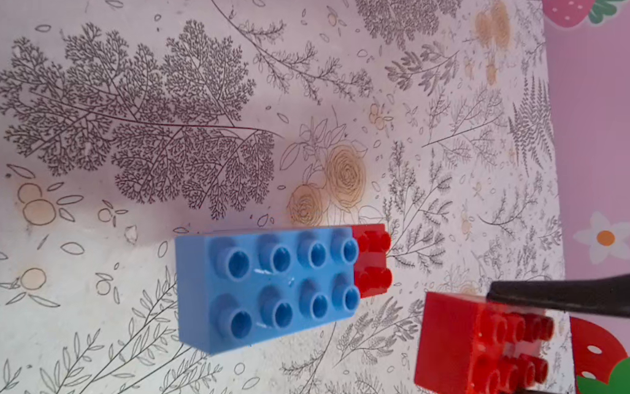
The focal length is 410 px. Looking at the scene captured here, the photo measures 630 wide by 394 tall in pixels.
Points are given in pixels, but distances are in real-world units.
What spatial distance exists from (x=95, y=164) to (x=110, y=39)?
52mm

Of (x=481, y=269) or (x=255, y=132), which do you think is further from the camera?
(x=481, y=269)

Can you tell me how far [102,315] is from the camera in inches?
6.44

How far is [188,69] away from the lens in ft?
0.658

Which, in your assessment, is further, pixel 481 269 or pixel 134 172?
pixel 481 269

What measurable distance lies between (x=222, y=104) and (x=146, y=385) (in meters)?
0.133

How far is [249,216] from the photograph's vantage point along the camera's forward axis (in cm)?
22.0

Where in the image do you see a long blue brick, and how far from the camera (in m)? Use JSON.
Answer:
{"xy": [267, 288], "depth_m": 0.127}

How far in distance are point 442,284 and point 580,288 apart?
0.685ft

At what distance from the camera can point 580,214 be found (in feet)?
1.911

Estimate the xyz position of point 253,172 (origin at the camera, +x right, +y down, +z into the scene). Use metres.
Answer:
(-0.035, -0.012, 0.223)

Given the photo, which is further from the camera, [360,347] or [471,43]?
[471,43]

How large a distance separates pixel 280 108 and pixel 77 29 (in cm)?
10.9

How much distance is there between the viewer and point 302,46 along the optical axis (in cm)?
25.4

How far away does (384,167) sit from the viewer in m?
0.305

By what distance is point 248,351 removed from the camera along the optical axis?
215mm

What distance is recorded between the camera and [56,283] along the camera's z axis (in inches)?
6.00

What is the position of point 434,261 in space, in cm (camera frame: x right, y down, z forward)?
(9.5, 5.1, 34.8)

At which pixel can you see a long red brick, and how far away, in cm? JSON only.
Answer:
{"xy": [483, 348], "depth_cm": 14.8}
